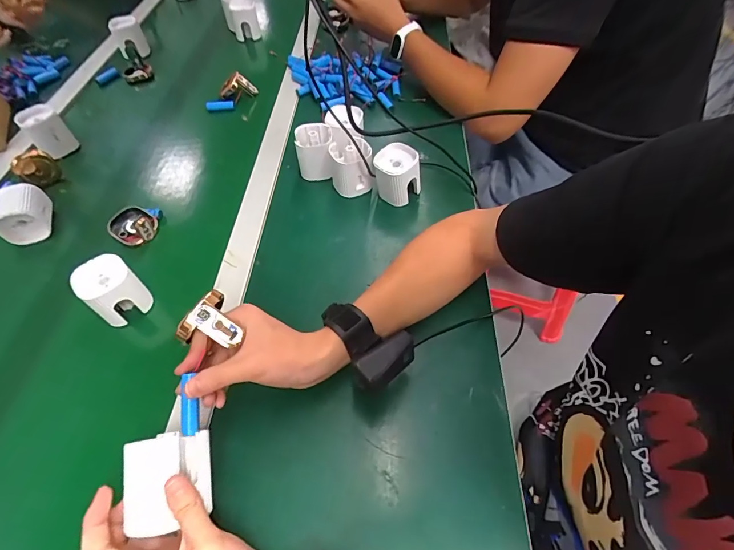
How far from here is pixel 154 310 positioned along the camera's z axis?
1.613 ft

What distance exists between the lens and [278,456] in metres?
0.37

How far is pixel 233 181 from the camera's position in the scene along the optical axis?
119.9 centimetres

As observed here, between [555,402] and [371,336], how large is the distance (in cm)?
27.9

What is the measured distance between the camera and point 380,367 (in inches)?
13.72

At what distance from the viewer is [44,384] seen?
1.745 ft

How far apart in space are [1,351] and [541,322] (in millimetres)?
1224

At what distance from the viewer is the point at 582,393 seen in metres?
0.35

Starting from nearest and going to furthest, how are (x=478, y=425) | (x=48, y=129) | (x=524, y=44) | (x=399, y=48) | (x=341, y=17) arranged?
(x=478, y=425)
(x=524, y=44)
(x=48, y=129)
(x=399, y=48)
(x=341, y=17)

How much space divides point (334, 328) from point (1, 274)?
494 mm

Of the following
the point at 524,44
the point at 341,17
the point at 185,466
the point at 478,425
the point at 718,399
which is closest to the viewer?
the point at 718,399

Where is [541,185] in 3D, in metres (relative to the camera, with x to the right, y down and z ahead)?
(0.352, -0.181, 0.787)

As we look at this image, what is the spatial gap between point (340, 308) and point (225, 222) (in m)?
0.98

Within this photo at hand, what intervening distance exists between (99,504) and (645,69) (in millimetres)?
901

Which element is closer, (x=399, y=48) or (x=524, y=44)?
(x=524, y=44)

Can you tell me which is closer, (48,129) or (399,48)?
(48,129)

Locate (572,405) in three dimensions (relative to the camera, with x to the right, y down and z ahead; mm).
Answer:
(193, 123, 367)

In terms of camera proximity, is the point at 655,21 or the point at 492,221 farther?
the point at 655,21

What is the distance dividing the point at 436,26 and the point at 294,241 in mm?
819

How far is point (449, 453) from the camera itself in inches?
14.74

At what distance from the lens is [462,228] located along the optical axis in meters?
0.42

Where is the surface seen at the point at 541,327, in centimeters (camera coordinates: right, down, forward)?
(54.3, 16.4, 122.0)

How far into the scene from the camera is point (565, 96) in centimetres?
67.4
